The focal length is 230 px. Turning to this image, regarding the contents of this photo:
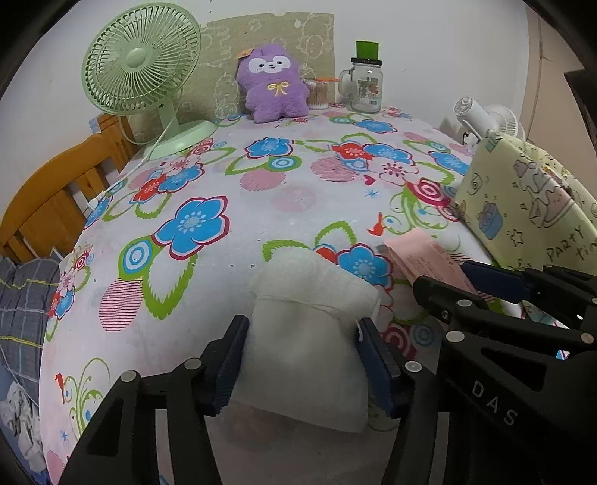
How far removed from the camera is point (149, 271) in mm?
173

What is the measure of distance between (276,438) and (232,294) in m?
0.099

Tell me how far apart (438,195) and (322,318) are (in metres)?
0.213

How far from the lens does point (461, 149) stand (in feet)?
1.072

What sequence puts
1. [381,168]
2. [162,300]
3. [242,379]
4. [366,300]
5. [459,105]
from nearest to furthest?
[242,379] → [366,300] → [162,300] → [381,168] → [459,105]

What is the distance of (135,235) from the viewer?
0.207m

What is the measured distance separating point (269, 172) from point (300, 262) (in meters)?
0.182

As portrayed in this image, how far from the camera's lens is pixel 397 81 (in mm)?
498

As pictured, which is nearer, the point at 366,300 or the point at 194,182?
the point at 366,300

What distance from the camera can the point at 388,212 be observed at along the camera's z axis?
20.2 cm

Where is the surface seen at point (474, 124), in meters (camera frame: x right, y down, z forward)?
(0.557, -0.438, 0.481)

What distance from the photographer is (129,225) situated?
0.726 ft

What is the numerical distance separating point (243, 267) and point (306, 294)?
0.254 ft

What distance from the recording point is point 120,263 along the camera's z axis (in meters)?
0.182

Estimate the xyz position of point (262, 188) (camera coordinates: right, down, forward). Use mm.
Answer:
(-42, -79, 238)

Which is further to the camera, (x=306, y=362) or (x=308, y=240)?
(x=308, y=240)

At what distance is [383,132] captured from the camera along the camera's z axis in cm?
34.9

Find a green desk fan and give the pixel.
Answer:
(144, 71)
